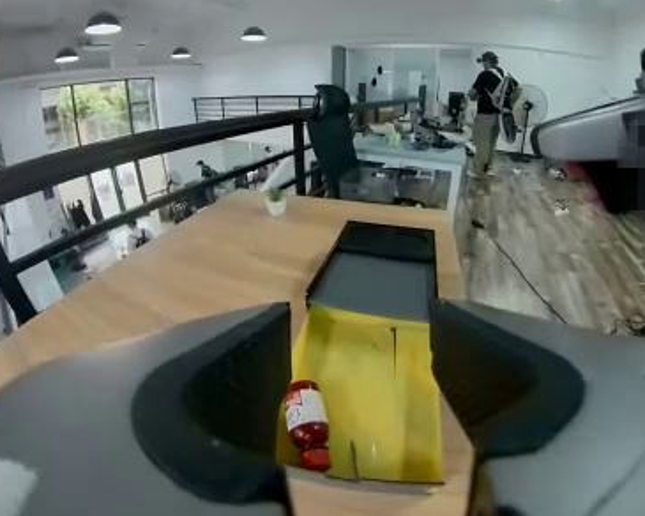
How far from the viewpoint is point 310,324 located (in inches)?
17.32

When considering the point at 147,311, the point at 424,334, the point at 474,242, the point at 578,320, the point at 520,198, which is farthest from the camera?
the point at 520,198

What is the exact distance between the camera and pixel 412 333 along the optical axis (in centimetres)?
43.8

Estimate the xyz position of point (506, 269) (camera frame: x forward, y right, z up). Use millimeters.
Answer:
(1715, 1320, -153)

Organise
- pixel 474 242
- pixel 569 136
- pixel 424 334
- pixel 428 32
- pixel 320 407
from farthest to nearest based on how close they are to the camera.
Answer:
pixel 428 32, pixel 474 242, pixel 424 334, pixel 320 407, pixel 569 136

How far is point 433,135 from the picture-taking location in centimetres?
158.5

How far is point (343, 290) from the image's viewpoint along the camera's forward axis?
463 mm

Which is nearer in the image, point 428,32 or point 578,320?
point 578,320

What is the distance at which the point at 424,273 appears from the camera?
47.4 centimetres

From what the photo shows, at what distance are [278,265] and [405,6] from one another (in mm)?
6063

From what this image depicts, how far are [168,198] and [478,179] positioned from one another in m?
3.755

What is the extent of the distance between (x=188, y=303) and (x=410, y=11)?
617.5 centimetres

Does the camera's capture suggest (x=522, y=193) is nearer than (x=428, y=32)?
Yes

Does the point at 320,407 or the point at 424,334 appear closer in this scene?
the point at 320,407

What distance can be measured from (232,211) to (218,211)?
53mm

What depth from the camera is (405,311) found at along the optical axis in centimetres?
40.9

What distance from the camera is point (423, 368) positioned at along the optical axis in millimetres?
385

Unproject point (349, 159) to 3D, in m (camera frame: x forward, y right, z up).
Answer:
(1.456, 0.145, 0.560)

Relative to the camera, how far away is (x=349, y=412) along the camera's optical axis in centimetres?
34.9

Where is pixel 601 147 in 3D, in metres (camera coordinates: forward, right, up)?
(0.091, 0.155, 0.050)

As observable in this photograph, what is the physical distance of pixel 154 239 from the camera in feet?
2.410

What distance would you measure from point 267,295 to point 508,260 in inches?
76.92

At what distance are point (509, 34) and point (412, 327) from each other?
6.069 m
